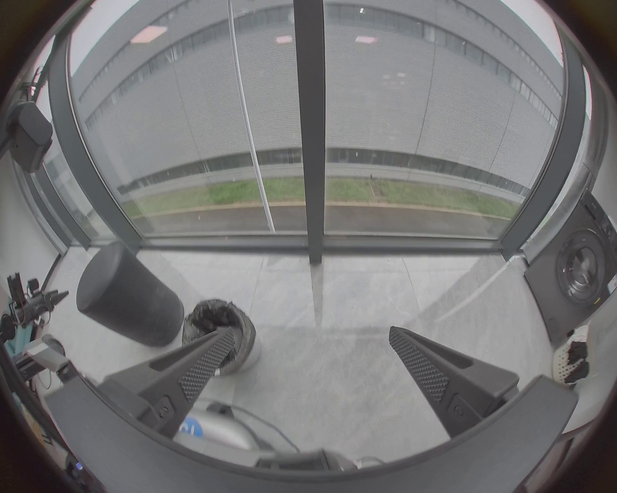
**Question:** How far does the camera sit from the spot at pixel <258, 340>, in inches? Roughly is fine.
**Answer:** I'd estimate 25 in.

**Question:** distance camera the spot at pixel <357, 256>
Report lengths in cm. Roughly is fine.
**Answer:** Maybe 90 cm.

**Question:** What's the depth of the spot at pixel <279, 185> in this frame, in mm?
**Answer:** The camera is 742 mm from the spot at pixel <279, 185>.

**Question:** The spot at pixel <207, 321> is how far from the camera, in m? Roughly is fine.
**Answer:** Its depth is about 0.51 m.

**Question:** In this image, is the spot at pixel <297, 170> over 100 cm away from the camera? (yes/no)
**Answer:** no

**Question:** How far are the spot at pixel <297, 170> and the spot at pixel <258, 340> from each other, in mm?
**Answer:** I get 744 mm.

